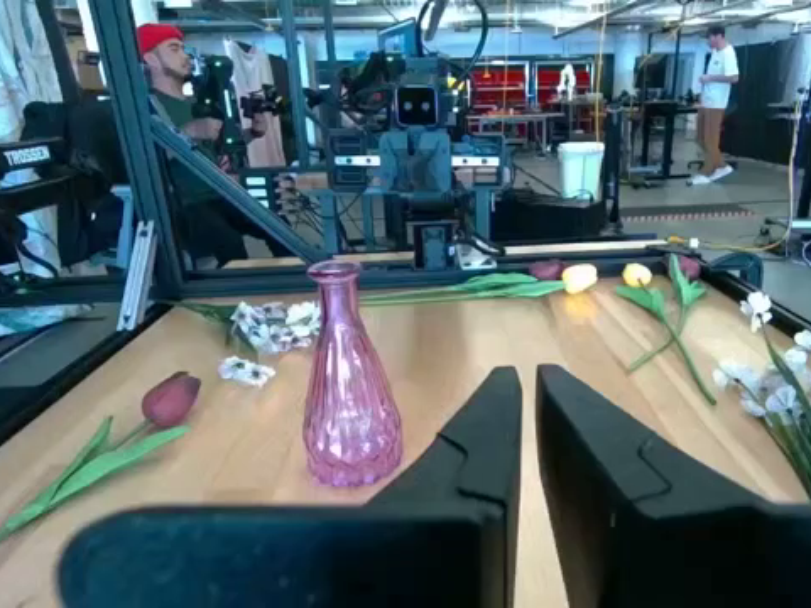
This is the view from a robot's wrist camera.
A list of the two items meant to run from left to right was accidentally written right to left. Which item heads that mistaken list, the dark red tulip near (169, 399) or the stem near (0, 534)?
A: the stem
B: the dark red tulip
B: the dark red tulip
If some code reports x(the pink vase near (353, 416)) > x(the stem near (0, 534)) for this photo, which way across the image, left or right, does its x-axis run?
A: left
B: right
B: right
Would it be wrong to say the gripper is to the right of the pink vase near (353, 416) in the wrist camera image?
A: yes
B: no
B: no
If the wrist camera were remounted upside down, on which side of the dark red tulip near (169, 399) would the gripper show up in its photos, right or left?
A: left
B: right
A: left
